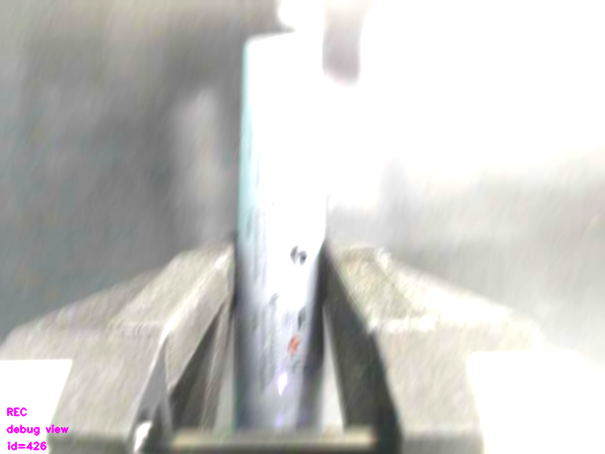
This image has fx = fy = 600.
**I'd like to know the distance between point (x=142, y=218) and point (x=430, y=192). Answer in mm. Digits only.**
134

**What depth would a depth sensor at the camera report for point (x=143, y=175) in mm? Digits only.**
283

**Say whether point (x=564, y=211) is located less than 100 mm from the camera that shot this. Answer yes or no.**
no

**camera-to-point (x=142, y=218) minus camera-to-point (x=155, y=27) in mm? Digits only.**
-43

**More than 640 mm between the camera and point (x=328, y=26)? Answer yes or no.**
no

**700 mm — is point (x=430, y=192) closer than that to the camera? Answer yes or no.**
yes

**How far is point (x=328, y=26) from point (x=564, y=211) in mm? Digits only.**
151

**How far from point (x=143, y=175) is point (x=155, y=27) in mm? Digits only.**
88

